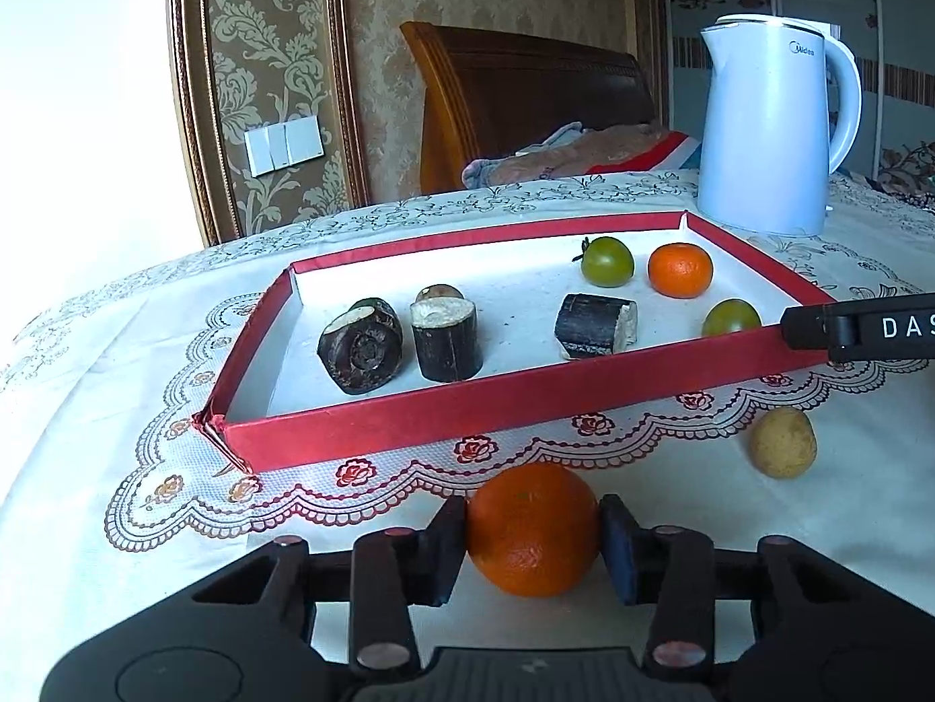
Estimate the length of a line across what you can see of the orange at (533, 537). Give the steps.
Real span ≈ 3.8 cm
Edges: (533, 463), (533, 595)
Span in pixels = 595 − 463 = 132 px
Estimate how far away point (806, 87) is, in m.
0.379
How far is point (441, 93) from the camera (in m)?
1.059
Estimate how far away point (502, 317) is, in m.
0.307
